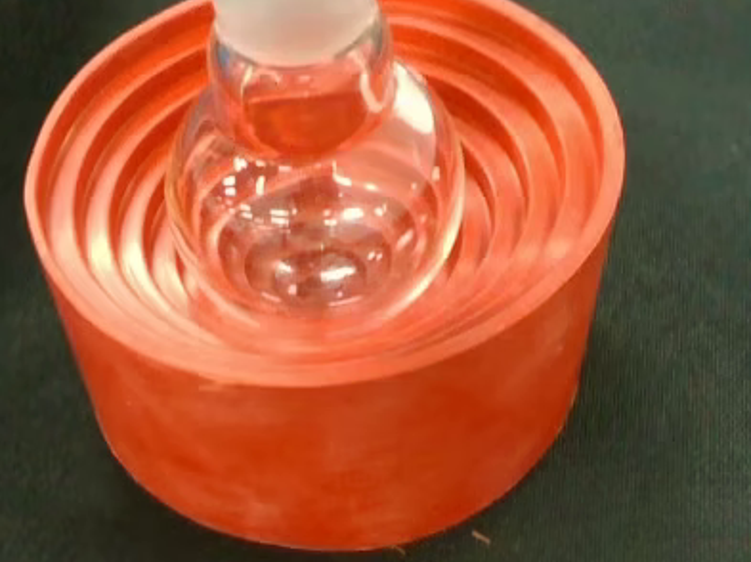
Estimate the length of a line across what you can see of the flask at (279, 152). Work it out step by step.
Physical size ≈ 4.6 cm
Edges: (172, 152), (459, 152)
Size in the image = 459 - 172 = 287 px
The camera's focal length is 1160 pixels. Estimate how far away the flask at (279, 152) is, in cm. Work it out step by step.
Depth = focal length * physical size / size in the image = 1160 * 4.6 / 287 = 18.6 cm
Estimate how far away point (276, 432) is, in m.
0.171
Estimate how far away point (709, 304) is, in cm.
21.8
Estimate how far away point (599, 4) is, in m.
0.272
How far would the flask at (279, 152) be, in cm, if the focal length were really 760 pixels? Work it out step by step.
Depth = focal length * physical size / size in the image = 760 * 4.6 / 287 = 12.2 cm
